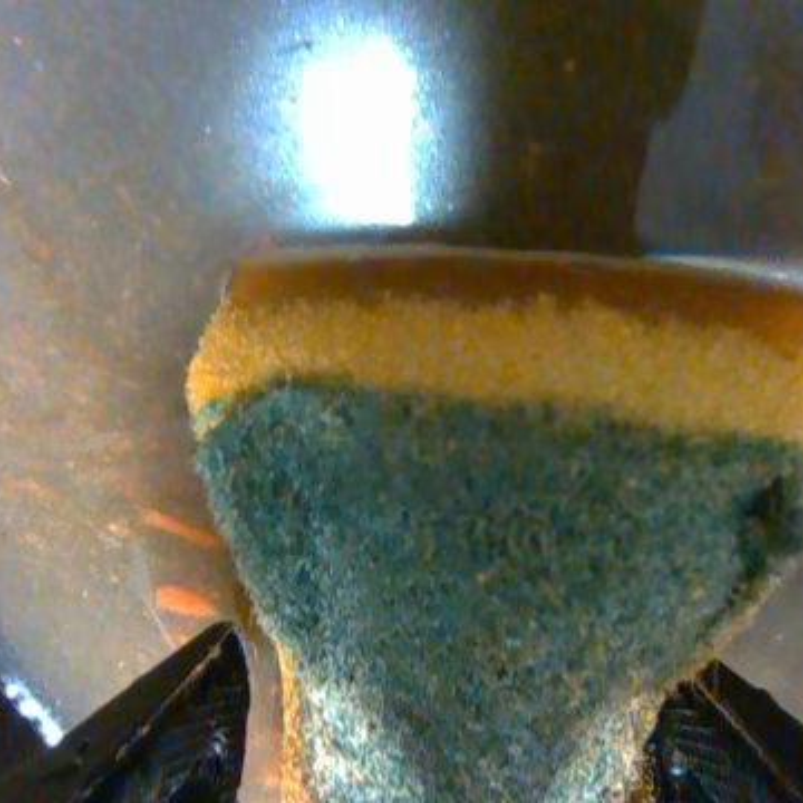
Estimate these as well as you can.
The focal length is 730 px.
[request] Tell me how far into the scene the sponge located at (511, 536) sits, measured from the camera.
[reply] 6.2 centimetres
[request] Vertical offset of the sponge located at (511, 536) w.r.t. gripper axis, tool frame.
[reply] 3.5 centimetres up
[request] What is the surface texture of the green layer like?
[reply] It looks rough and fibrous, with a speckled appearance.
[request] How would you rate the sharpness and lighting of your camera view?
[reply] Grainy and soft, with a bright glare spot
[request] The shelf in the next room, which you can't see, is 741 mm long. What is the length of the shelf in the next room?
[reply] The shelf in the next room is 741 mm long.
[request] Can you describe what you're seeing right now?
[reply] A two-layer sponge, yellow and dark green, is held between black gripper fingers against a shiny, dark surface with a bright reflection.
